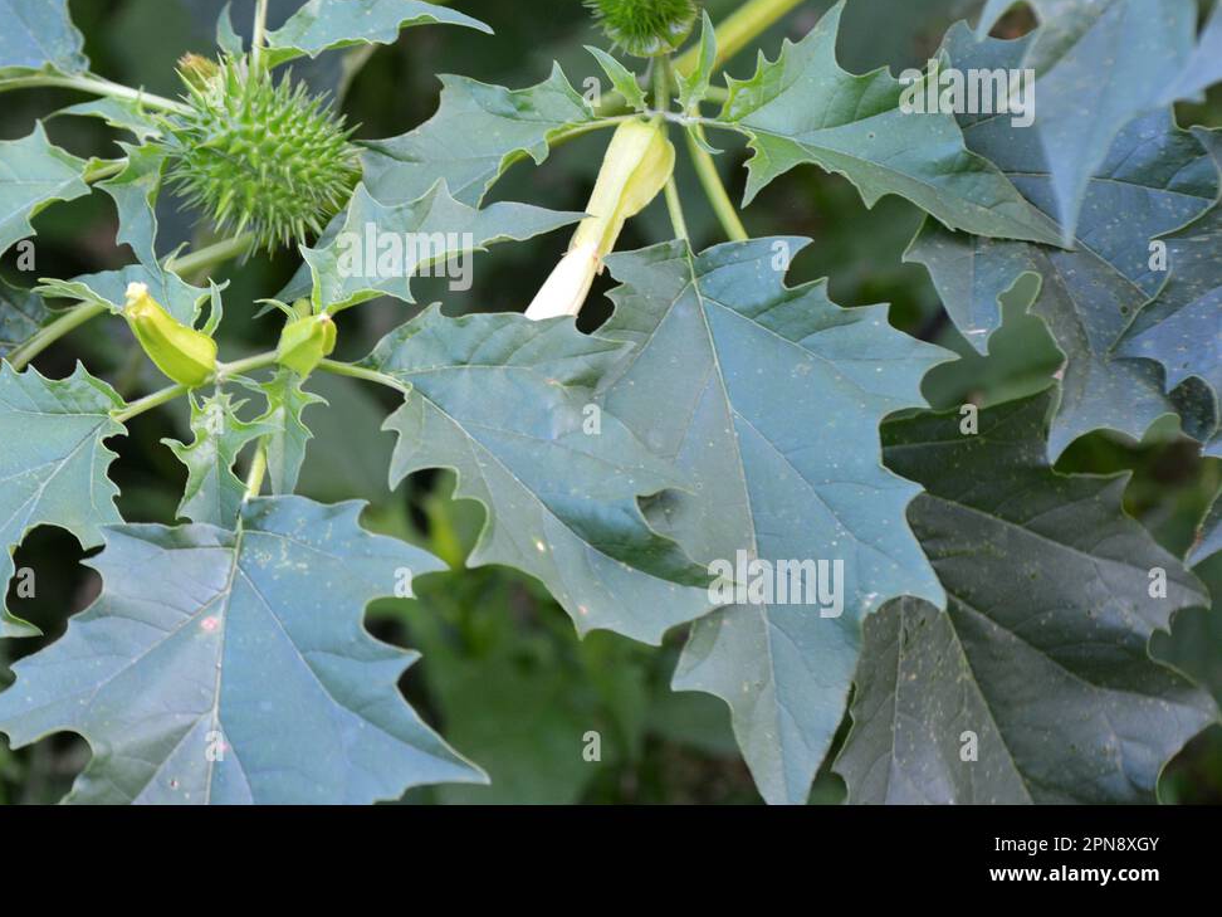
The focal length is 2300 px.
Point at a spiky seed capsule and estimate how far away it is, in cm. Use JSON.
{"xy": [258, 154], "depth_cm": 48.0}
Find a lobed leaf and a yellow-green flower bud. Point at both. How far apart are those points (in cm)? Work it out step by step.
Lobed leaf: at (771, 474), depth ≈ 45.4 cm
Yellow-green flower bud: at (170, 340), depth ≈ 45.4 cm
Difference across the image ≈ 12.2 cm
Depth difference = 45.4 - 45.4 = 0.0 cm
Total distance = sqrt(difference across the image^2 + depth difference^2) = sqrt(12.2^2 + 0.0^2) = 12.2 cm
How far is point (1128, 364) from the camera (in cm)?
47.1
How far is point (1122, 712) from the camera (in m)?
0.487
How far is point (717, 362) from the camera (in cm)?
46.8
